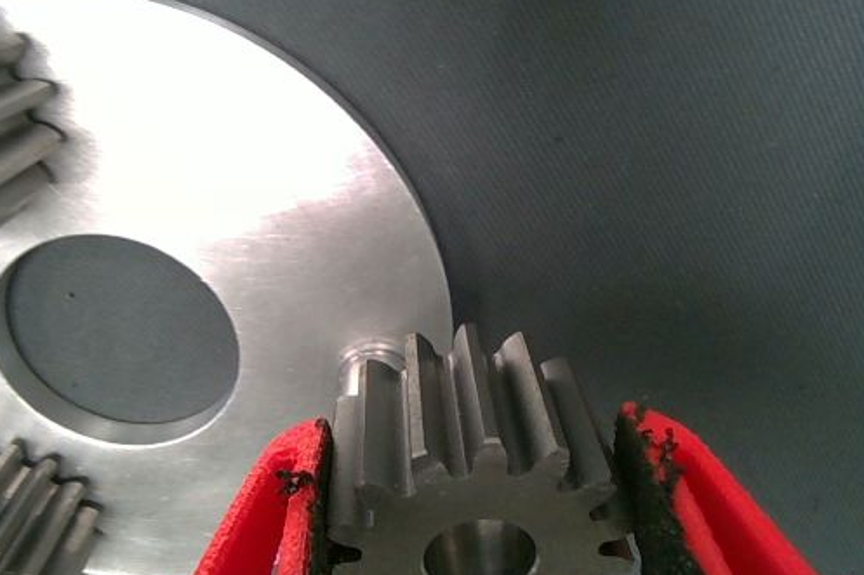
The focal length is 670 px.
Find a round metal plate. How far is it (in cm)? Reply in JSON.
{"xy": [206, 153], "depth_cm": 11.8}
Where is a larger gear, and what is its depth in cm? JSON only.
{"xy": [480, 506], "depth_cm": 8.2}
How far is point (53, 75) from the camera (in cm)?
11.1
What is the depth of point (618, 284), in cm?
14.1
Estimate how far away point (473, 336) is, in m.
0.096
